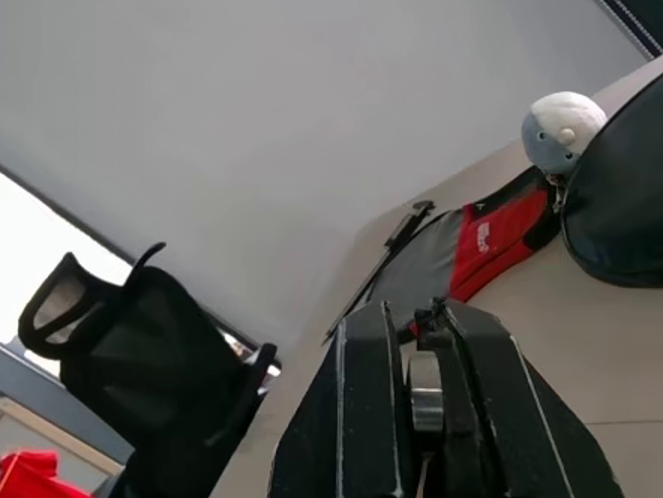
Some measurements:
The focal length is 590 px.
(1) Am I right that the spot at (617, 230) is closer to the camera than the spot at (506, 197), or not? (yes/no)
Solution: yes
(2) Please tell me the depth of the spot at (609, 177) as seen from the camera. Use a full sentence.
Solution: In this image, the depth of the spot at (609, 177) is roughly 42 centimetres.
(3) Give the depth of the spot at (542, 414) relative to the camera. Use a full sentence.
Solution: Looking through the camera, the spot at (542, 414) is about 7 centimetres away.
